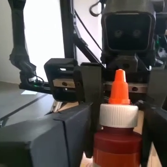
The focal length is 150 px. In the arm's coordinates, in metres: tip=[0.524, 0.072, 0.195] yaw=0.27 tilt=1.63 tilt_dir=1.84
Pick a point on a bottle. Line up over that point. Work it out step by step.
Bottle: pixel (118, 130)
Where the gripper would land: (120, 109)
Error right in the image: about -0.003 m
Error up in the image: about -0.019 m
Image right, in the arm's axes = (cos(yaw), sin(yaw)) = (cos(0.27), sin(0.27)) = (0.964, 0.267)
Image up, in the arm's axes = (-sin(yaw), cos(yaw)) = (-0.267, 0.964)
Move = error right * image right + error up * image up = -0.003 * (0.964, 0.267) + (-0.019) * (-0.267, 0.964) = (0.002, -0.019) m
Target = tip + move = (0.524, 0.072) + (0.002, -0.019) = (0.526, 0.053) m
Distance to move = sqrt(0.002^2 + (-0.019)^2) = 0.019 m
Already lined up (within 0.02 m)? 0.019 < 0.02, so yes
